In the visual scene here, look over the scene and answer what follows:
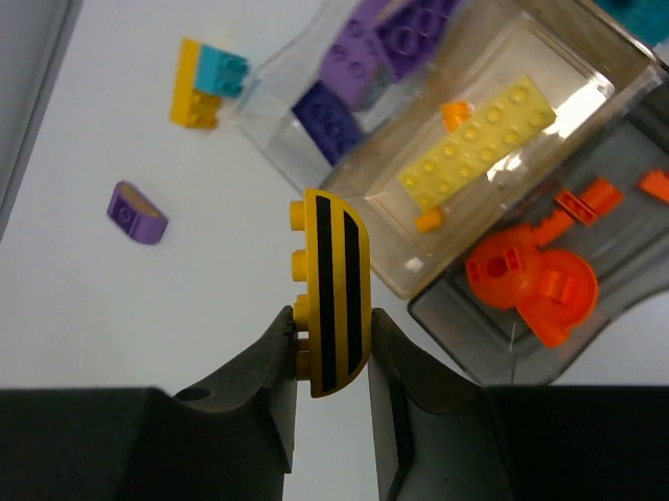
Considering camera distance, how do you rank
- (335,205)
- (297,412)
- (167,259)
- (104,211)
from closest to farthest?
1. (335,205)
2. (297,412)
3. (167,259)
4. (104,211)

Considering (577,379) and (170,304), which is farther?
(170,304)

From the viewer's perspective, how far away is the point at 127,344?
0.456 m

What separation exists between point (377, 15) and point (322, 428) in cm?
32.0

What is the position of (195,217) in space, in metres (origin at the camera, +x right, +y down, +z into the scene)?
(-0.130, -0.032, 0.373)

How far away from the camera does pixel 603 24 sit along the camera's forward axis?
0.169m

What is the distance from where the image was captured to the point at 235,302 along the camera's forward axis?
37.3 cm

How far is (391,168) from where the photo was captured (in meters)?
0.285

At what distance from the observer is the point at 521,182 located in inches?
9.88

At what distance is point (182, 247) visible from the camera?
1.273ft

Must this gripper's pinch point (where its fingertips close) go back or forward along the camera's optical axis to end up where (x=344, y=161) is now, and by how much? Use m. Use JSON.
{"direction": "forward", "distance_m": 0.083}

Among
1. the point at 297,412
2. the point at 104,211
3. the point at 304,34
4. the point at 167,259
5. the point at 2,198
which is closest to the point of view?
the point at 304,34

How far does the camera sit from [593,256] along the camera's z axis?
0.797 ft

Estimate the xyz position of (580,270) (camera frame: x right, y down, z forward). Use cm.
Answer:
(13.2, 1.0, 22.4)

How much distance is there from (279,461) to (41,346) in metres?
0.595

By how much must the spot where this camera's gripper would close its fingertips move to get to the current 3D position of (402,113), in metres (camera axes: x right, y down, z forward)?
(0.038, -0.102, 0.083)

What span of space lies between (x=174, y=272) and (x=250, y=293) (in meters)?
0.092

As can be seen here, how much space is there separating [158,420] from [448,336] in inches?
8.64

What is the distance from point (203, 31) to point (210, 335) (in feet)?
0.879

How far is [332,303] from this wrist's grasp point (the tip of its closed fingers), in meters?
0.033

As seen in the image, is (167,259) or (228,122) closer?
(228,122)

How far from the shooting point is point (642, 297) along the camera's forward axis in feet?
0.665

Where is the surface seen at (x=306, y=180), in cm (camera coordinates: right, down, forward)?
(-2.5, -5.6, 31.6)

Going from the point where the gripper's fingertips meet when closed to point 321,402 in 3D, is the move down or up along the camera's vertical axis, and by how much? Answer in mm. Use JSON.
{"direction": "down", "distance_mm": 106}

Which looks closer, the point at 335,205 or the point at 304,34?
the point at 335,205

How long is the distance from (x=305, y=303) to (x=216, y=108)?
0.879ft

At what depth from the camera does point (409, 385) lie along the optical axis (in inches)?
3.07
